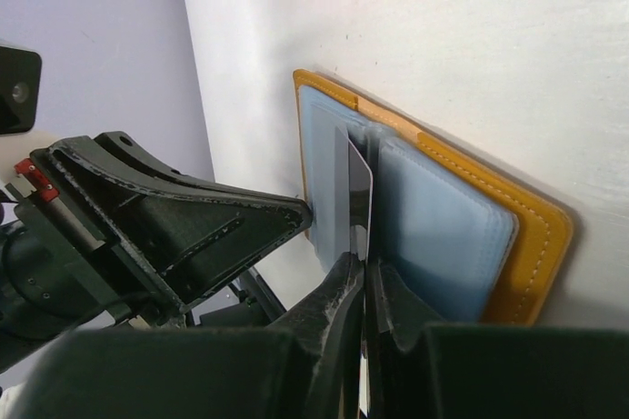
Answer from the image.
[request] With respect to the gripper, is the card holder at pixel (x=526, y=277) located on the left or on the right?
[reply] The answer is right.
